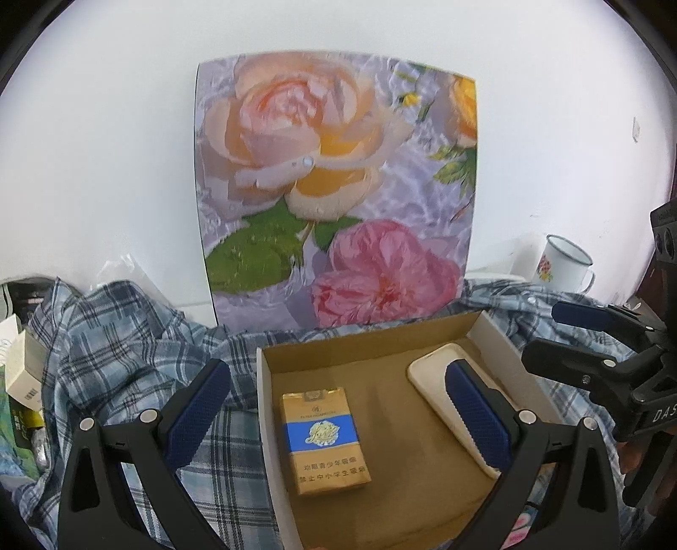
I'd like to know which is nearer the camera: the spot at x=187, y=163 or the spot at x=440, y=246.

The spot at x=187, y=163

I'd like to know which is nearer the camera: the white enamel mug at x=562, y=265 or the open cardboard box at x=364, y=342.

The open cardboard box

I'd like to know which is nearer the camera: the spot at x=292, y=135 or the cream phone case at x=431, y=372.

The spot at x=292, y=135

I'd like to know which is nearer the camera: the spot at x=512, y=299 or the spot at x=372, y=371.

The spot at x=372, y=371

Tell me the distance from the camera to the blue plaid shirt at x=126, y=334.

Approximately 0.198 metres

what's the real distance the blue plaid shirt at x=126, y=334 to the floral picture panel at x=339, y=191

Approximately 0.259 metres

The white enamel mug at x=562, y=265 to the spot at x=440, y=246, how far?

Approximately 0.257 metres

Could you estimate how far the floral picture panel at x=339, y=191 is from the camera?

Approximately 0.231 metres

